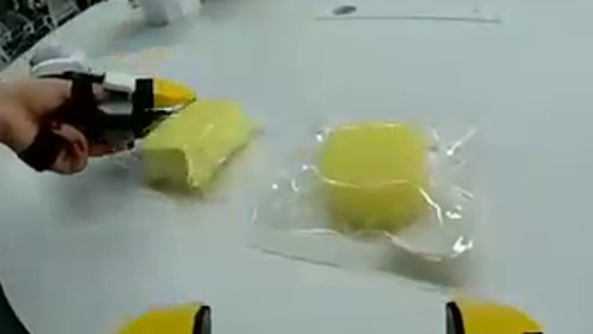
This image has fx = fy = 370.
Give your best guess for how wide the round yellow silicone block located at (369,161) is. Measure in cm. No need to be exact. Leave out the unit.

7

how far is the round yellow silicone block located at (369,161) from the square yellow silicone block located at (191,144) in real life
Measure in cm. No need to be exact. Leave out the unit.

15

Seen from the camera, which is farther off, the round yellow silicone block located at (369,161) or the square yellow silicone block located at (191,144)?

square yellow silicone block

